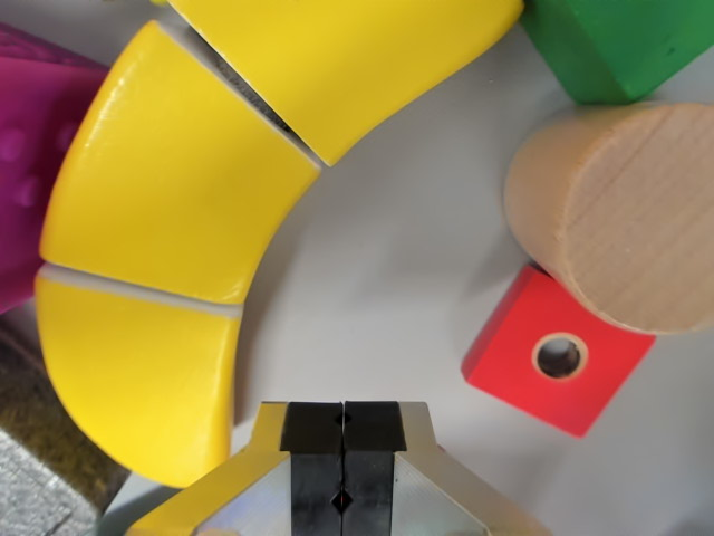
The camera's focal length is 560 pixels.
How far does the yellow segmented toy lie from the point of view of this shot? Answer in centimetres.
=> Approximately 11.0 centimeters.
